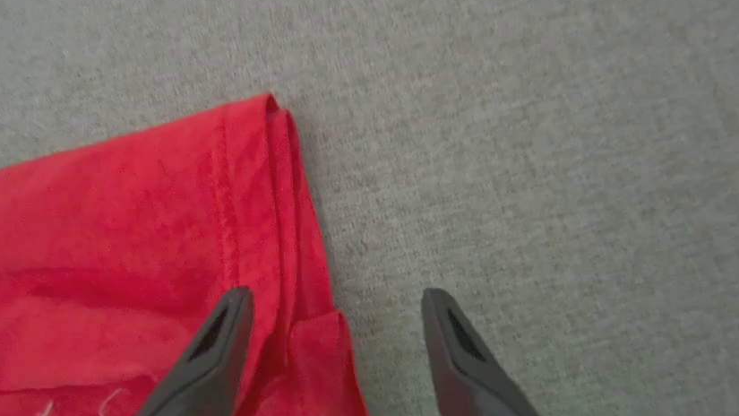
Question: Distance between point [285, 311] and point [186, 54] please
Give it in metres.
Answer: 0.108 meters

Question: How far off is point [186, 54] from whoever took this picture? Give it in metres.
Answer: 0.163 meters

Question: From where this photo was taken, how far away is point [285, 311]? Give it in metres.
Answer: 0.113 meters

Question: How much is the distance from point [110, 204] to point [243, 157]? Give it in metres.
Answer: 0.042 meters

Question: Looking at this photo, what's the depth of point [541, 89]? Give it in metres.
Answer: 0.143 meters

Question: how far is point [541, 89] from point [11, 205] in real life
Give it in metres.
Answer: 0.168 meters

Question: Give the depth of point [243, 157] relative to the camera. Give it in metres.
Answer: 0.125 meters

